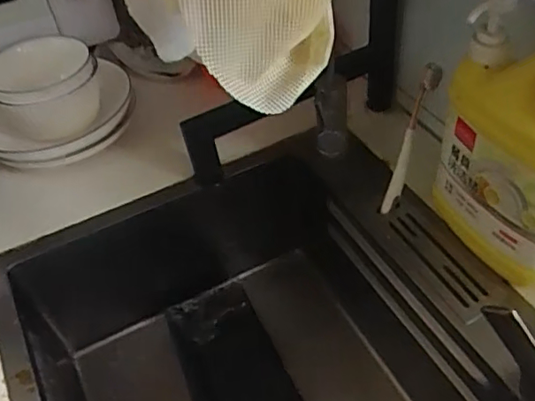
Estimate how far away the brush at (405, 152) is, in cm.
59.6
